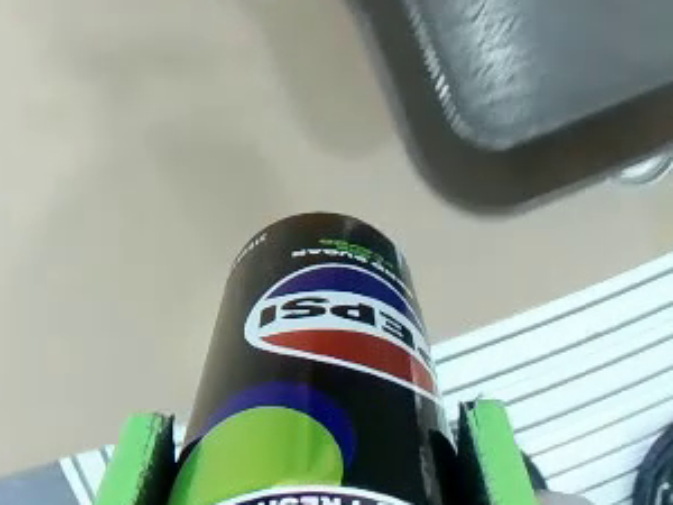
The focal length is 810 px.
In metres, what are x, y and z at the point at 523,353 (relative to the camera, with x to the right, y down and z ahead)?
(0.164, 0.088, 0.693)

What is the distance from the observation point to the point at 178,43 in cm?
46.9

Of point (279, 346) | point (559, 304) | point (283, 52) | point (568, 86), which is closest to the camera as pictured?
point (279, 346)

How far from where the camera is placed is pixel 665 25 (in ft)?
1.093

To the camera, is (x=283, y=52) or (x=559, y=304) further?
(x=559, y=304)

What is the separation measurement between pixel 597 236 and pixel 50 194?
1.158 ft

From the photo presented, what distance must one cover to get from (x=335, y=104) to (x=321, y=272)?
32.2 centimetres

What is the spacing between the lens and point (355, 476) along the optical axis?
11.2 centimetres

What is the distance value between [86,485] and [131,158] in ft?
1.210

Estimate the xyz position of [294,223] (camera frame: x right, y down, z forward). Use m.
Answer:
(-0.010, -0.007, 0.205)

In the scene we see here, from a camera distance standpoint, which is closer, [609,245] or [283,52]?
[283,52]

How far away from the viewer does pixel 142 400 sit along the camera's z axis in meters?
0.528

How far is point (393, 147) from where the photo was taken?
49.3 cm

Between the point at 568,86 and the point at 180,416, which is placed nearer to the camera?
the point at 568,86

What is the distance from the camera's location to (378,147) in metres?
0.492

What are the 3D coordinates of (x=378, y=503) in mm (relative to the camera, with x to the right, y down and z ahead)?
(6, 34, 107)

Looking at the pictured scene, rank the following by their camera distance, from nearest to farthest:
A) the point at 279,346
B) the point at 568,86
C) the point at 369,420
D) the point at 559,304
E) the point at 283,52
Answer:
the point at 369,420 < the point at 279,346 < the point at 568,86 < the point at 283,52 < the point at 559,304

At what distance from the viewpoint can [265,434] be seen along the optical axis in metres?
0.122

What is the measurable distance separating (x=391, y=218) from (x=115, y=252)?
175 mm

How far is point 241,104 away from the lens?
480 mm

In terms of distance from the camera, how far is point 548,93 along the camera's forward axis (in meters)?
0.344

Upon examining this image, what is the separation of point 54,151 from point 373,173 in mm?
199

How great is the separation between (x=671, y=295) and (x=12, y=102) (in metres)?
0.565
